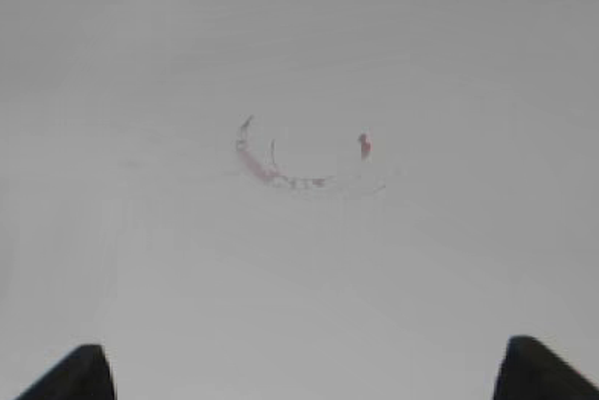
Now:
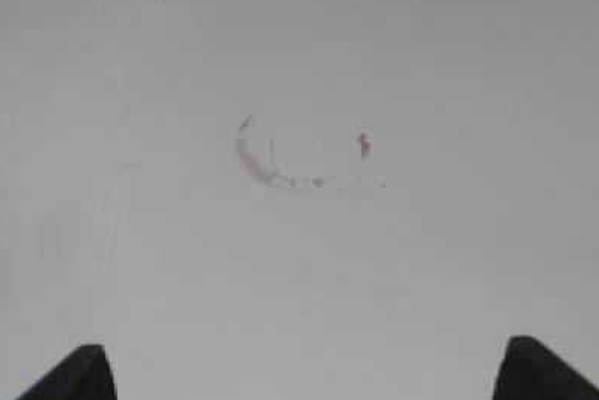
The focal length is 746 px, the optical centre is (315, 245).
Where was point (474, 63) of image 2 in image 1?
[474, 63]
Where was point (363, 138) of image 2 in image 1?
[363, 138]
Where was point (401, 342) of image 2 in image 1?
[401, 342]
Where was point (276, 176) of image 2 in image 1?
[277, 176]
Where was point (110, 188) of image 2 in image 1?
[111, 188]
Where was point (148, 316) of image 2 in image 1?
[149, 316]
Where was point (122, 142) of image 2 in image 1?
[123, 142]
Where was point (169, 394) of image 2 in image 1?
[170, 394]
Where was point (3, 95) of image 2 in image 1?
[4, 95]
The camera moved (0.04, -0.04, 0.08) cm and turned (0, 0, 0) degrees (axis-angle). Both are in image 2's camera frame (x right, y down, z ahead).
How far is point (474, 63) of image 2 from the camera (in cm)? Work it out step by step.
Same point in image 1: (474, 63)
Lens distortion: small
Without the rotation = (474, 63) rotated by (0, 0, 0) degrees = (474, 63)
Parallax in x = 474 - 474 = 0 px, too small to triangulate
Depth ~ 50.0 cm
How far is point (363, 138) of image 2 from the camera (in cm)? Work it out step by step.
Same point in image 1: (363, 138)
Lens distortion: small
Without the rotation = (363, 138) rotated by (0, 0, 0) degrees = (363, 138)
Parallax in x = 363 - 363 = 0 px, too small to triangulate
Depth ~ 45.8 cm
